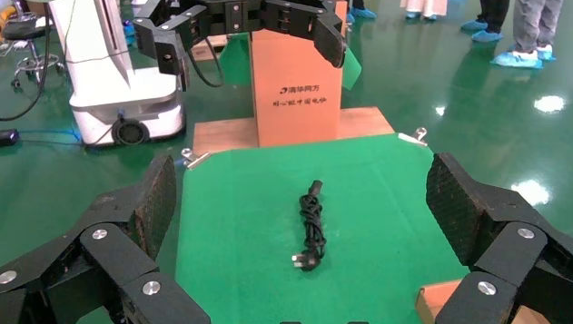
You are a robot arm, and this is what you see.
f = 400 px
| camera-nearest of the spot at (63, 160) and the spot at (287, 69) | The spot at (287, 69) |
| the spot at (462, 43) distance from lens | 347 centimeters |
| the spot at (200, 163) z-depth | 97 centimeters |
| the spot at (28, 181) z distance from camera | 218 centimeters |
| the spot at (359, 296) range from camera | 65 centimeters |
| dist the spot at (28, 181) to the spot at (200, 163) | 174 centimeters |
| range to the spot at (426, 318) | 60 centimeters |
